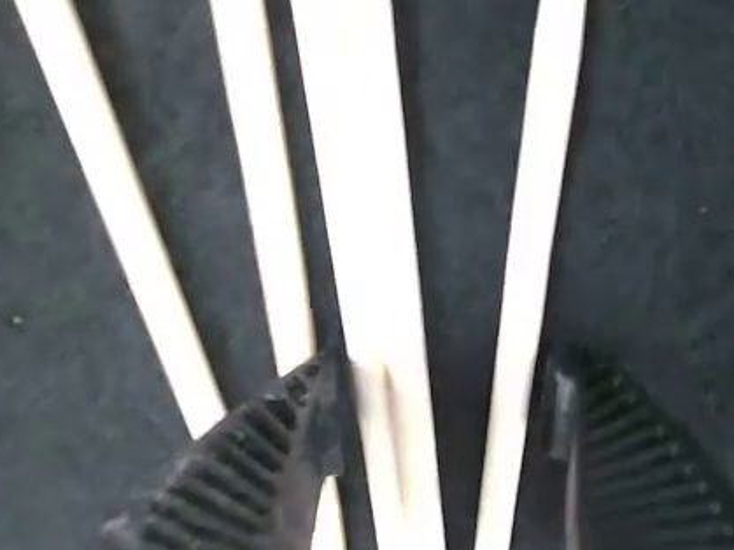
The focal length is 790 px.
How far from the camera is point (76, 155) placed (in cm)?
11.1

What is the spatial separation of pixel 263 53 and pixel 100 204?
3.1cm

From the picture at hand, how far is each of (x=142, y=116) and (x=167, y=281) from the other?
0.079 feet

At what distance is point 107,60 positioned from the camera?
0.10 meters

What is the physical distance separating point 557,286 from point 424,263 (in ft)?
0.07

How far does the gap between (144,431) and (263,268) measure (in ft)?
0.12

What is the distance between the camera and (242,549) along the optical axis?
9.2cm

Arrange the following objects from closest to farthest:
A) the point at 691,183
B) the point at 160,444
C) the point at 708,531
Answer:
the point at 708,531
the point at 691,183
the point at 160,444

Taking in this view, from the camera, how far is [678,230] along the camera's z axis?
111 millimetres

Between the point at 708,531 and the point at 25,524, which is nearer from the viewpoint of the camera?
the point at 708,531

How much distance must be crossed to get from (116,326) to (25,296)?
0.01 metres

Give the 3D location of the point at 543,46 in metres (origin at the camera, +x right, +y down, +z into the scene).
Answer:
(0.022, -0.029, 0.100)

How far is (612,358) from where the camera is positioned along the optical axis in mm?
120

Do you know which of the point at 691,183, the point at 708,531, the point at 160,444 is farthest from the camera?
the point at 160,444

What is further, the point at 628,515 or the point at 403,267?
the point at 403,267

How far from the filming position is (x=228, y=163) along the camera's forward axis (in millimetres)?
110

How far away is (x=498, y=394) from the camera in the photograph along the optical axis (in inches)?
4.88

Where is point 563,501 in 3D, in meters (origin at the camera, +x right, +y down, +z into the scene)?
(0.033, 0.039, 0.134)

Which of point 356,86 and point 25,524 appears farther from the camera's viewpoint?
point 25,524

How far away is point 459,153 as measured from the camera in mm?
108

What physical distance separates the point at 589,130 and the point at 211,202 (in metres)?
0.05

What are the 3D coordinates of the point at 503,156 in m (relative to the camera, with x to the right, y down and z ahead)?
(0.019, -0.016, 0.108)

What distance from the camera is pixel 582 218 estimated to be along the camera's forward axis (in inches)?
4.36
